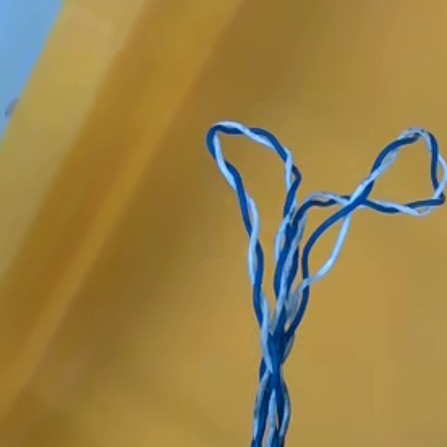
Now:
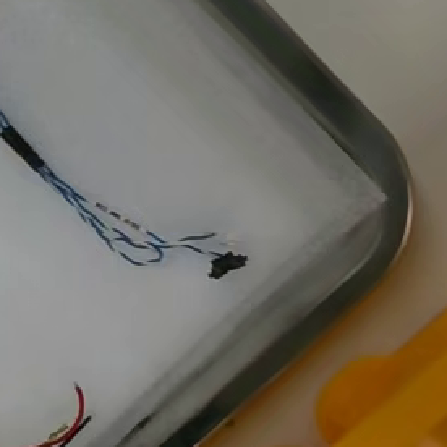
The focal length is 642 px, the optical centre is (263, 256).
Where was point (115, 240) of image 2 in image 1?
out of view
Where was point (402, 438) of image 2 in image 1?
out of view
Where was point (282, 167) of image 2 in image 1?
out of view
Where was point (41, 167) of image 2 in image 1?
out of view
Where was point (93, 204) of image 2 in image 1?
out of view
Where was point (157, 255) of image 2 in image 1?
out of view
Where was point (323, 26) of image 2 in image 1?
out of view
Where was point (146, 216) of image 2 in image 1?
out of view
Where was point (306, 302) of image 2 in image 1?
out of view
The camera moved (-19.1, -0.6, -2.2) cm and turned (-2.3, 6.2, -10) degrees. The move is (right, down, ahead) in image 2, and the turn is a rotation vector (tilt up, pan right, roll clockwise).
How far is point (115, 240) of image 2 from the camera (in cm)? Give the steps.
Same point in image 1: out of view, so can't triangulate
Depth by eye: about 25.1 cm
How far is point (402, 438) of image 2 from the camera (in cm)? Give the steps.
Same point in image 1: out of view, so can't triangulate
Depth by eye: about 19.7 cm
